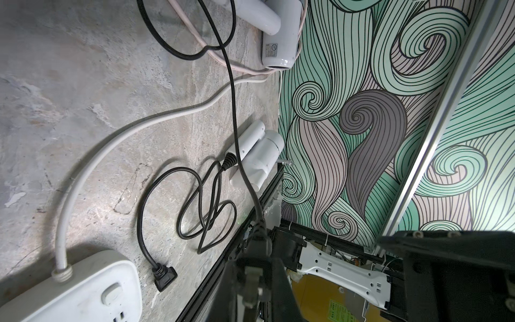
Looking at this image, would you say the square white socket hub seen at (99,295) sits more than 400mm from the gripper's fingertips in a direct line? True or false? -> false
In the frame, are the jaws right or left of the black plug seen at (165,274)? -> right
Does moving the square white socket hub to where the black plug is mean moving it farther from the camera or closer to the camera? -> farther
